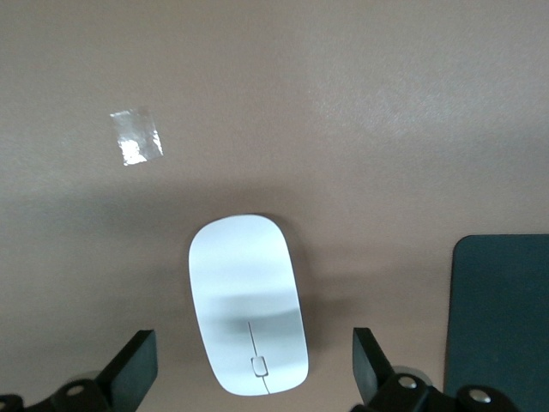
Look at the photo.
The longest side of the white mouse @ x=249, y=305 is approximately 0.112m.
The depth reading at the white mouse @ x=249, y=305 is 0.189m.
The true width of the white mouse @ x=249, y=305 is 0.059m.
